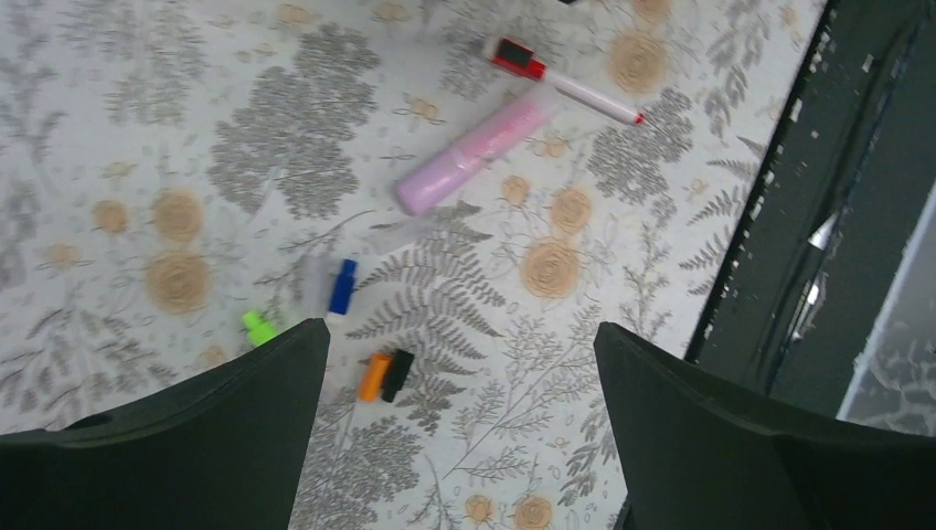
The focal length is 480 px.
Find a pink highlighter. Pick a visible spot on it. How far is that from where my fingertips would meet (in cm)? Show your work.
Where the fingertips would meet: at (463, 330), depth ≈ 14.9 cm
Pink highlighter: at (504, 129), depth ≈ 29.0 cm
Ahead = object depth - fingertip depth = 29.0 - 14.9 = 14.1 cm
Right of the fingertips ≈ 2.3 cm
Down from the fingertips ≈ -10.5 cm
Total distance = sqrt(ahead^2 + right^2 + down^2) = sqrt(14.1^2 + 2.3^2 + (-10.5)^2) = 17.7 cm
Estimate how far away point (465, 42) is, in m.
0.298
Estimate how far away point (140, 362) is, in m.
0.298
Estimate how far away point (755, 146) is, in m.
0.323
